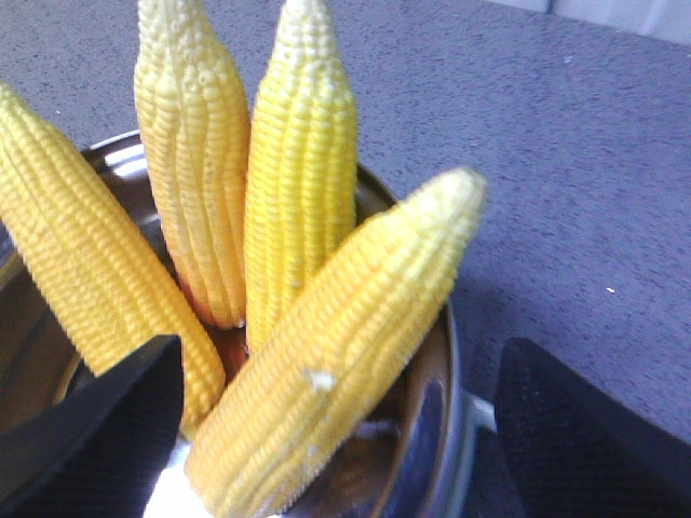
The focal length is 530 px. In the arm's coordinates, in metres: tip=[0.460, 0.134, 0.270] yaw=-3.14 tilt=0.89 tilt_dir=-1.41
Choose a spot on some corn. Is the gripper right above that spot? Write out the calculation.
Corn: pixel (339, 348)
Where the gripper would land: (388, 440)
Offset right in the picture ≈ -0.013 m
Offset up in the picture ≈ 0.026 m
Picture right, in the arm's axes = (cos(yaw), sin(yaw)) = (cos(-3.14), sin(-3.14)) = (-1.000, -0.002)
Picture up, in the arm's axes = (-sin(yaw), cos(yaw)) = (0.002, -1.000)
Move = offset right × picture right + offset up × picture up = -0.013 × (-1.000, -0.002) + 0.026 × (0.002, -1.000) = (0.013, -0.026) m
New position = tip + move = (0.460, 0.134) + (0.013, -0.026) = (0.473, 0.108) m
Distance to move = √(0.013² + (-0.026)²) = 0.029 m
Lined up (within 0.02 m)? 0.029 ≥ 0.02, so no
